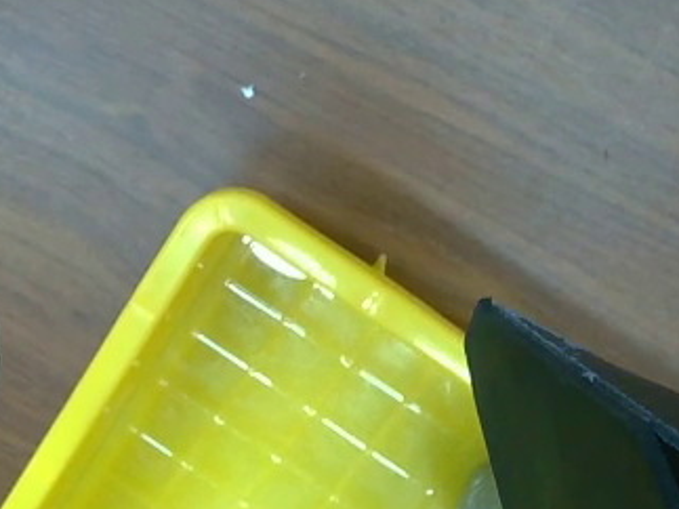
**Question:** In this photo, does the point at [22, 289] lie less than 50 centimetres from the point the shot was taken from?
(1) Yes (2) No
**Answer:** 1

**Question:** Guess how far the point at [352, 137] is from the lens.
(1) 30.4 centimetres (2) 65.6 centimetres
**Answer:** 1

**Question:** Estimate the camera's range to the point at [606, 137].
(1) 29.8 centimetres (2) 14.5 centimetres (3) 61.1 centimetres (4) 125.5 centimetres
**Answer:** 1

